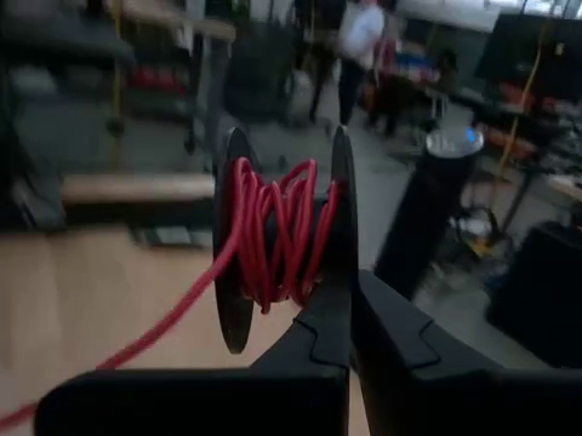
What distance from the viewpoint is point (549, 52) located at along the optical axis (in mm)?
2012

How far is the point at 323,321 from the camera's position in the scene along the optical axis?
0.235 ft

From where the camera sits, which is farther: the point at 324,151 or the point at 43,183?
the point at 324,151

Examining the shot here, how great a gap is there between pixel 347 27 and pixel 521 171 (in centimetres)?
241.1

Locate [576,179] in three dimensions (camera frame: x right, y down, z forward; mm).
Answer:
(1528, -204, 2005)

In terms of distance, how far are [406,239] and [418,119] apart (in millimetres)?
4162

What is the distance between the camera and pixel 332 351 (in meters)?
0.06

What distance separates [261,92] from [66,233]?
2708 mm

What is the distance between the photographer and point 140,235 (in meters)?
0.64

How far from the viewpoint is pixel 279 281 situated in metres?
0.12

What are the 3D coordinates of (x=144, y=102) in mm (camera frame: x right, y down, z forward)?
(-1144, -911, 3163)

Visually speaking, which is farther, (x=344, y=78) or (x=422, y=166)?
(x=344, y=78)

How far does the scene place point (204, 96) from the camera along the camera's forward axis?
286.3cm

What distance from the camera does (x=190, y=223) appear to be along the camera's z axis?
70.1 cm

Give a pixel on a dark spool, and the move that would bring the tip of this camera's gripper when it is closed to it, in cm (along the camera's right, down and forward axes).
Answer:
[284, 242], offset (-1.9, -1.2, 0.6)

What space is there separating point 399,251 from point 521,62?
5.983 feet

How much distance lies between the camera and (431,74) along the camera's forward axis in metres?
4.57

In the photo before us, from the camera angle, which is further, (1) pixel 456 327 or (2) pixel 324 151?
(2) pixel 324 151
